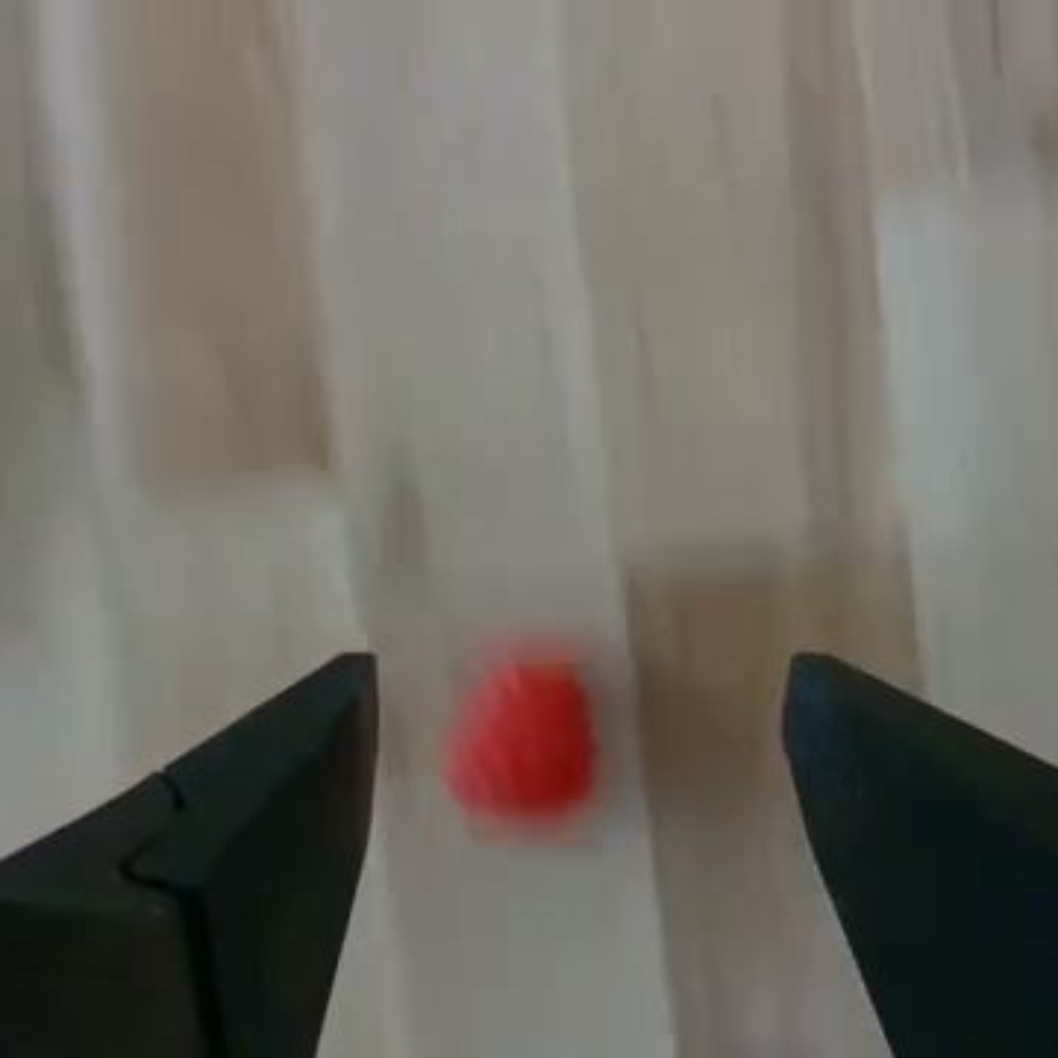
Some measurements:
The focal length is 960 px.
In this image, is the red strawberry narrower than 41 millimetres? Write 1 for yes and 0 for no.
1
Can you tell how far the red strawberry is from the camera? Say it as you would aloud.
One hundred forty millimetres
